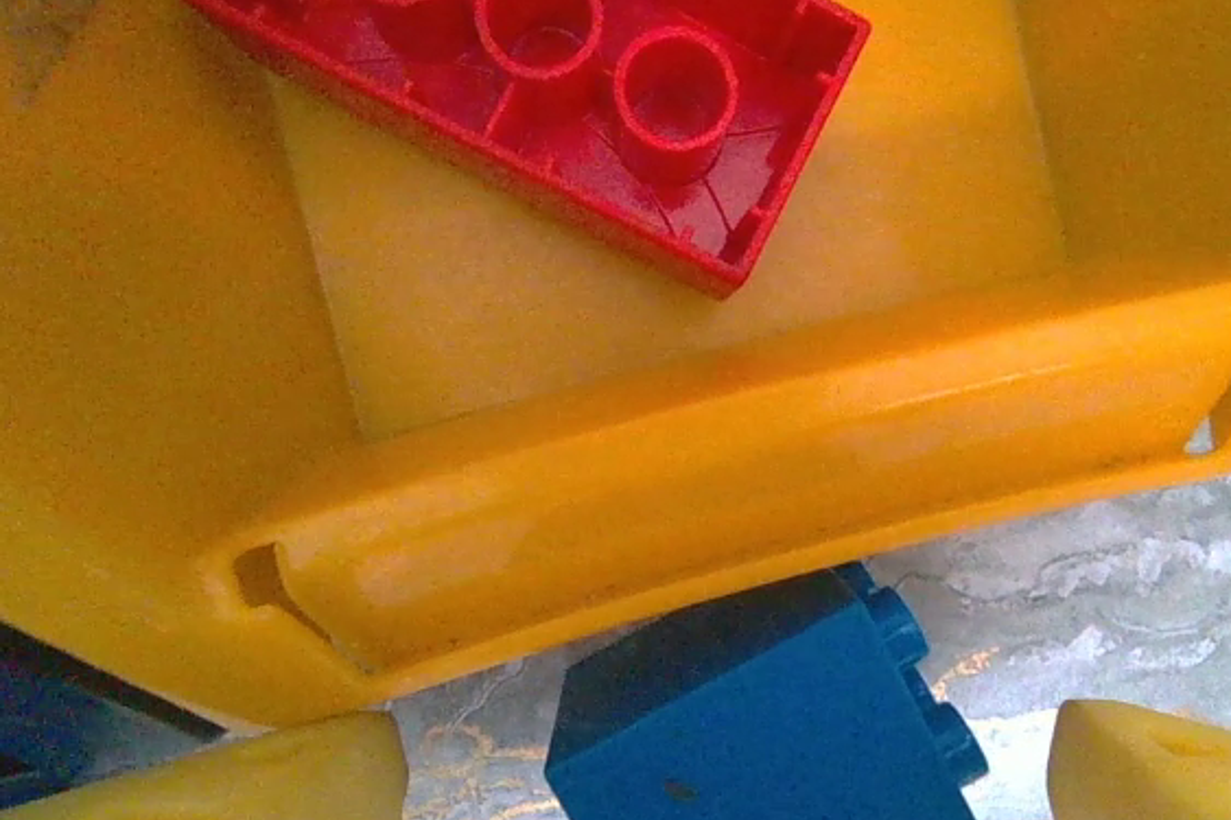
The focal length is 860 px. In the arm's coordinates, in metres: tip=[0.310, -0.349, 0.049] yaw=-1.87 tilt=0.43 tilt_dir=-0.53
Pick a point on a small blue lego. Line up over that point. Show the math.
Small blue lego: at (759, 768)
Going straight down, the gripper lands at: (722, 752)
Offset right in the picture ≈ 0.004 m
Offset up in the picture ≈ -0.001 m
Picture right, in the arm's axes = (cos(yaw), sin(yaw)) = (cos(-1.87), sin(-1.87)) = (-0.295, -0.956)
Picture up, in the arm's axes = (-sin(yaw), cos(yaw)) = (0.956, -0.295)
Move = offset right × picture right + offset up × picture up = 0.004 × (-0.295, -0.956) + (-0.001) × (0.956, -0.295) = (-0.002, -0.004) m
Goal = tip + move = (0.310, -0.349) + (-0.002, -0.004) = (0.308, -0.353) m
Distance to move = √((-0.002)² + (-0.004)²) = 0.004 m
Lined up already (within 0.02 m)? 0.004 < 0.02, so yes
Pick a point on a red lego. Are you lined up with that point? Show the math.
Red lego: at (635, 73)
Going straight down, the gripper lands at: (722, 752)
Offset right in the picture ≈ -0.009 m
Offset up in the picture ≈ 0.073 m
Picture right, in the arm's axes = (cos(yaw), sin(yaw)) = (cos(-1.87), sin(-1.87)) = (-0.295, -0.956)
Picture up, in the arm's axes = (-sin(yaw), cos(yaw)) = (0.956, -0.295)
Move = offset right × picture right + offset up × picture up = -0.009 × (-0.295, -0.956) + 0.073 × (0.956, -0.295) = (0.072, -0.013) m
Goal = tip + move = (0.310, -0.349) + (0.072, -0.013) = (0.382, -0.362) m
Distance to move = √(0.072² + (-0.013)²) = 0.073 m
Lined up (within 0.02 m)? 0.073 ≥ 0.02, so no
